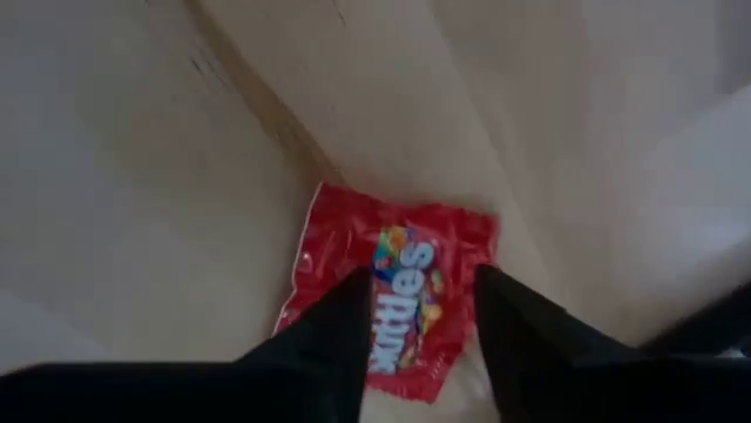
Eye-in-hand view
Q1. I need the approach-axis distance from the fingertips to the red candy packet.
A) 1.0 in
B) 0.5 in
C) 1.9 in
D) 3.6 in
A1. B) 0.5 in

Q2. For the red candy packet, what's the left/right correction for the gripper?
A2. Right 0.1 in.

